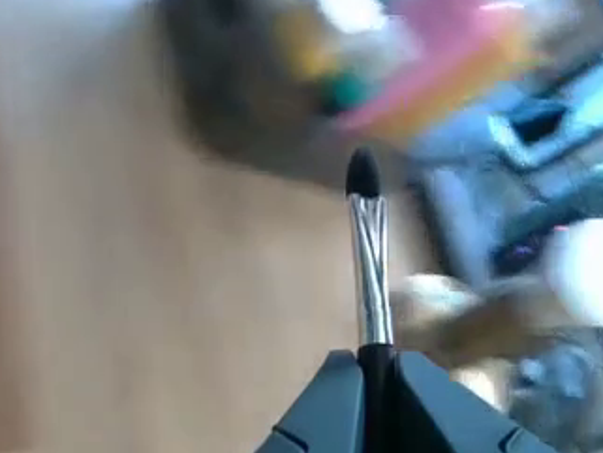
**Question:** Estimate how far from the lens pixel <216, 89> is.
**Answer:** around 31.5 centimeters

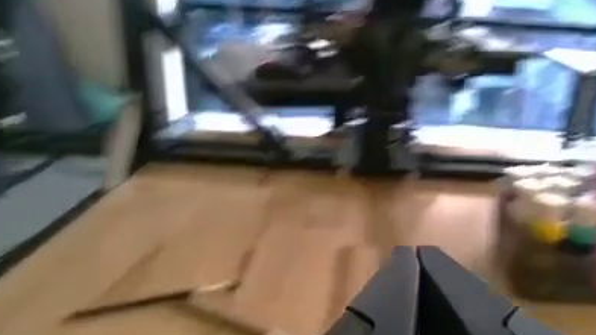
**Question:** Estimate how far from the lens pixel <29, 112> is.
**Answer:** around 91.3 centimeters

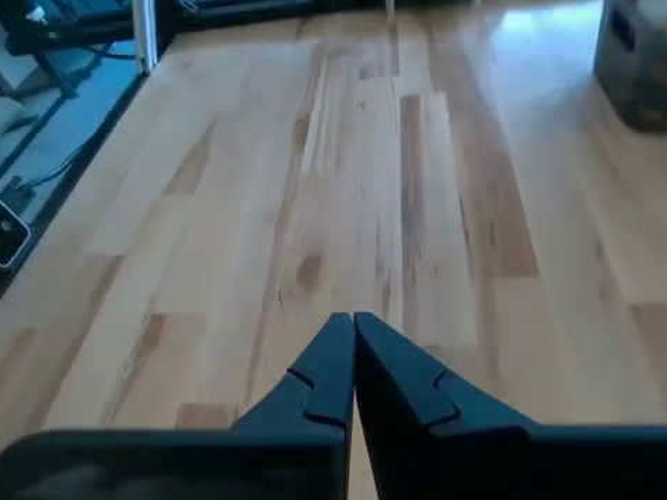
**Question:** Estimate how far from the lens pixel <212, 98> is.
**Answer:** around 50.8 centimeters

